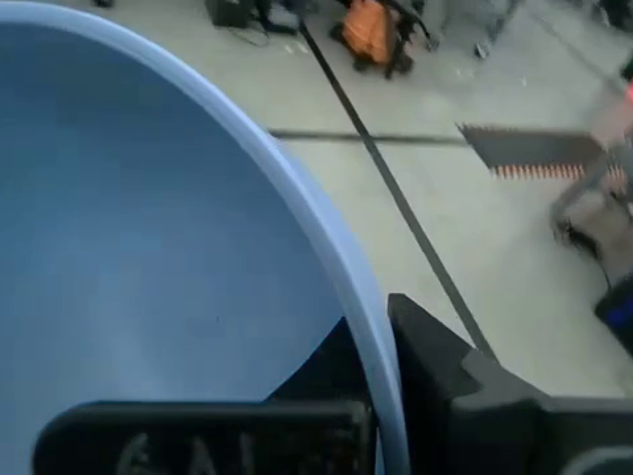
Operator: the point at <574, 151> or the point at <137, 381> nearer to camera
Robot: the point at <137, 381>
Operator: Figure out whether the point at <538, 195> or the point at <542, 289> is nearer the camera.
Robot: the point at <542, 289>
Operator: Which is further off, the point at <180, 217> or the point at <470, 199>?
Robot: the point at <470, 199>
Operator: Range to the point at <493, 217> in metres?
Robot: 2.27 metres
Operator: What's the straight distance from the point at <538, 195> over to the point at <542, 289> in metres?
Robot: 0.76 metres
